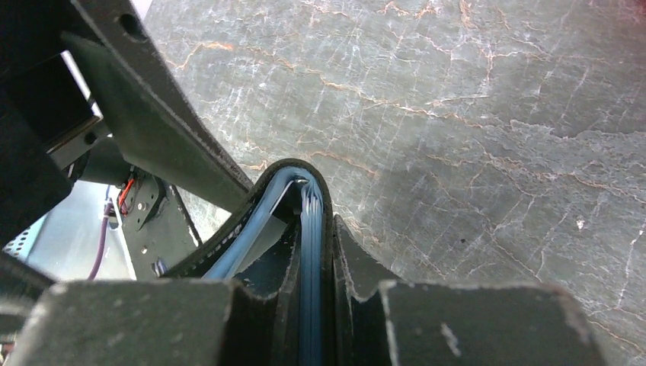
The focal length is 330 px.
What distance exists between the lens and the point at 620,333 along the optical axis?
0.14 meters

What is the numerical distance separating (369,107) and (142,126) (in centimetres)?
15.6

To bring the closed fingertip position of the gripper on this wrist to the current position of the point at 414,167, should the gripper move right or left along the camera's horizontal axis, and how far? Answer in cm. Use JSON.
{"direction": "right", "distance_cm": 6.0}

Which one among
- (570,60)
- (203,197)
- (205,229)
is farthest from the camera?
(205,229)

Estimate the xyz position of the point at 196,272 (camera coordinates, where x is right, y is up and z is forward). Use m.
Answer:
(-0.038, -0.027, 0.100)

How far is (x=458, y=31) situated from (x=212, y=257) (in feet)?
0.65

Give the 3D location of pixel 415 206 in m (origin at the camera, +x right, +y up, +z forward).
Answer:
(0.058, -0.014, 0.204)

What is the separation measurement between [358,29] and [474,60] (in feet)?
0.32

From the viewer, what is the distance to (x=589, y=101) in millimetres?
158

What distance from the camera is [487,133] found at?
0.18 metres

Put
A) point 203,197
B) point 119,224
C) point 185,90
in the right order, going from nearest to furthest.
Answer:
point 203,197, point 185,90, point 119,224

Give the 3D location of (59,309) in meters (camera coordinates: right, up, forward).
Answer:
(-0.026, -0.013, 0.033)

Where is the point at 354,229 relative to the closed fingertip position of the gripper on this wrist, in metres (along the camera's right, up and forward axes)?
(0.024, -0.014, 0.078)

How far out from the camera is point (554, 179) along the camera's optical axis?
16.2cm

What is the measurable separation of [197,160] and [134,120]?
2.8 cm

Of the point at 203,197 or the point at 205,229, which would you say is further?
the point at 205,229

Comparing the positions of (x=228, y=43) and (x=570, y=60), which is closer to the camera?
(x=570, y=60)

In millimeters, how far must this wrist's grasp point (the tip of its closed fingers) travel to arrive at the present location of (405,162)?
89

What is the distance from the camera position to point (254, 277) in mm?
81

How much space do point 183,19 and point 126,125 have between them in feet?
1.31

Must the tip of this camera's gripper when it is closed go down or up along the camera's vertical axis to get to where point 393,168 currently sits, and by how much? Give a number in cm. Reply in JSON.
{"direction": "up", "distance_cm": 2.7}

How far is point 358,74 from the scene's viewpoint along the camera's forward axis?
0.25 meters

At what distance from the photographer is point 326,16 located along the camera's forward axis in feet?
0.92

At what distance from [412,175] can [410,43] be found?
93 mm

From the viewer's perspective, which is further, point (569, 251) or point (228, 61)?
point (228, 61)

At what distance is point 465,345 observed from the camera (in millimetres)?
30

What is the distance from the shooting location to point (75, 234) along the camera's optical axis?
0.56 m
